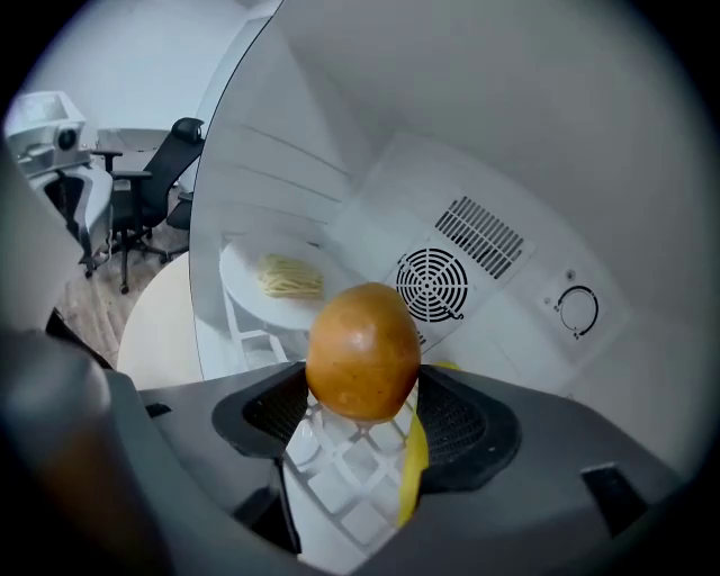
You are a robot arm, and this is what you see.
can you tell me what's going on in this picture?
a dark gripper is holding a round orange-brown object in front of a white compartment with vents, with a plate of pale yellow strips nearby and an office chair in the background.
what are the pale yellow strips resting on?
the pale yellow strips are on a round white plate.
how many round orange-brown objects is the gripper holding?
just one
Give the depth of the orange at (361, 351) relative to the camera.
Estimated at 7.3 cm.
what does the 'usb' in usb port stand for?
universal serial bus
